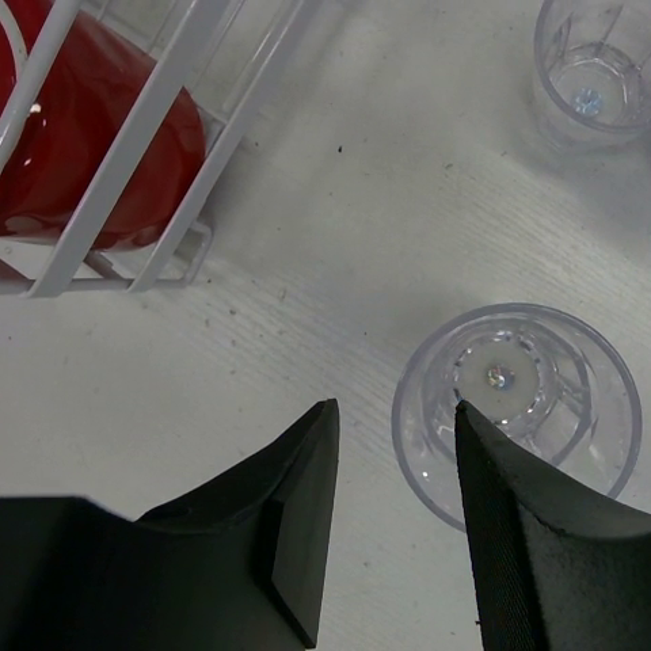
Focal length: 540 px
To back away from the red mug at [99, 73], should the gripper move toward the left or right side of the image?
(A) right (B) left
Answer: A
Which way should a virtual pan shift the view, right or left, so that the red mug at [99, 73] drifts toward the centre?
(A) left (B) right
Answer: A
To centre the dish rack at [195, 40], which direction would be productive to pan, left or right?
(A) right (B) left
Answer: B
